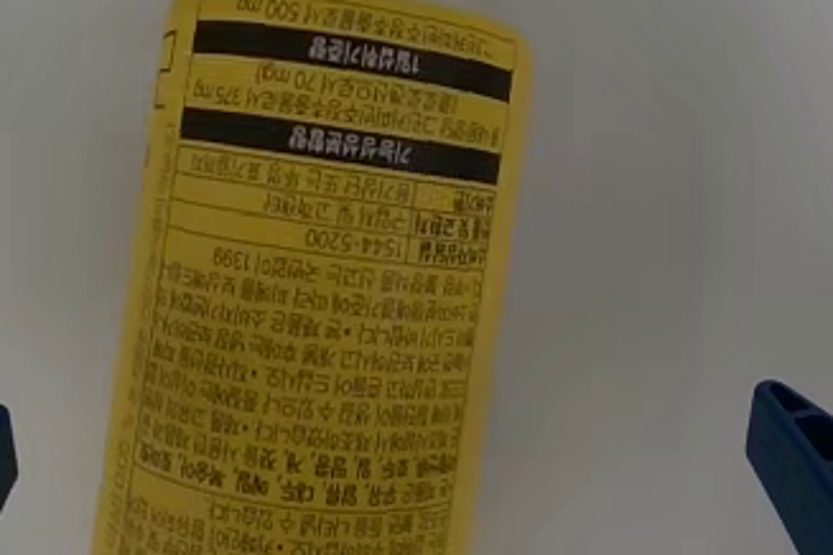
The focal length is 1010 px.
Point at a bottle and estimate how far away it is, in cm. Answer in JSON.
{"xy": [278, 553], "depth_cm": 14.2}
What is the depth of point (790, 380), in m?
0.19
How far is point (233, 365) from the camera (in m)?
0.14
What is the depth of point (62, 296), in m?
0.21
